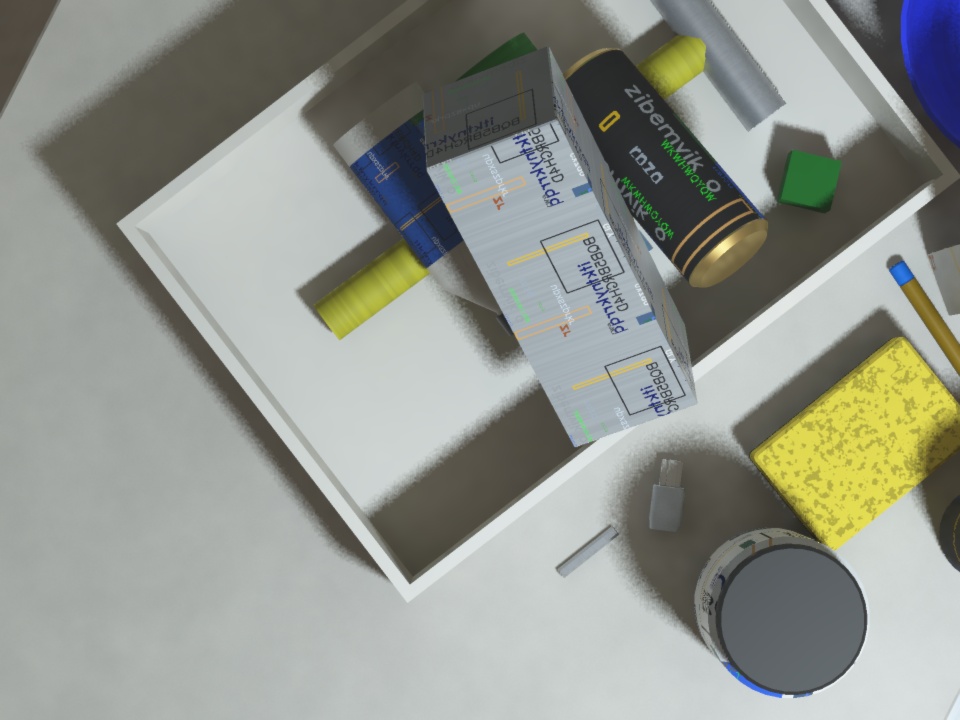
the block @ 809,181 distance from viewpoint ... 6 feet
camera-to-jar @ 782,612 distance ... 5 feet
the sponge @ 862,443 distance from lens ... 6 feet
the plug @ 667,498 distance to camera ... 6 feet
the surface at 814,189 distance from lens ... 6 feet
